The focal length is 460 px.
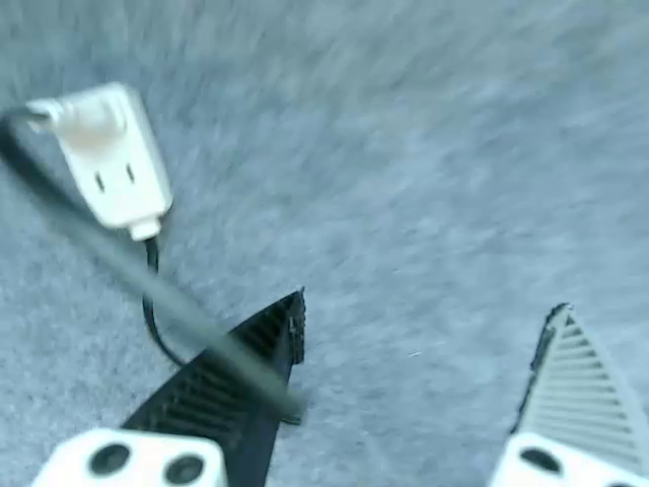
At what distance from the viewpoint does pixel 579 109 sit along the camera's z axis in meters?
0.162

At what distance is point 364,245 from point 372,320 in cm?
3.6

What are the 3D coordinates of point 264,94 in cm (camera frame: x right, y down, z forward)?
(-2.3, -5.7, 17.4)

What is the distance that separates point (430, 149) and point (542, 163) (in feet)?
0.135

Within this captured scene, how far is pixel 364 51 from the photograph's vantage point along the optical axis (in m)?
0.164

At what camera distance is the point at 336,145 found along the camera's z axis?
0.585ft

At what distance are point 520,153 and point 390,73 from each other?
0.056 metres

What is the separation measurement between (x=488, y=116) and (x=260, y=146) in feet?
0.285

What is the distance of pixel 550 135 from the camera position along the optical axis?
0.167m

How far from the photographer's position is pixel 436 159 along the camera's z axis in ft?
0.575

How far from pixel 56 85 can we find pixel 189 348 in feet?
0.418

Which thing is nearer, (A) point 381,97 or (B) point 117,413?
(A) point 381,97

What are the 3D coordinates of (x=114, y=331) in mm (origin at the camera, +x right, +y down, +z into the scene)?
(-103, 42, 225)

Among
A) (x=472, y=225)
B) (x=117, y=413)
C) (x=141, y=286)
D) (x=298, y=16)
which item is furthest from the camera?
(x=117, y=413)

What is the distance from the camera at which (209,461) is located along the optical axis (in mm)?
73

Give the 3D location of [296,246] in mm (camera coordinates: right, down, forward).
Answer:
(-12, 1, 196)

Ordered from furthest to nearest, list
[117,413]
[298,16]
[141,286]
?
[117,413], [141,286], [298,16]

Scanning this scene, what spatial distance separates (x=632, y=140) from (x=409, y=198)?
8.1 cm

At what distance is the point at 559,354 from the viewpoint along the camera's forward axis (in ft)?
0.325

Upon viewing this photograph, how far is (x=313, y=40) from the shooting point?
165 mm

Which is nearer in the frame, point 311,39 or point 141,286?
point 311,39

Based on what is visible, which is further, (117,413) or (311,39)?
(117,413)

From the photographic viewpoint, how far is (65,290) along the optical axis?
22.0 cm
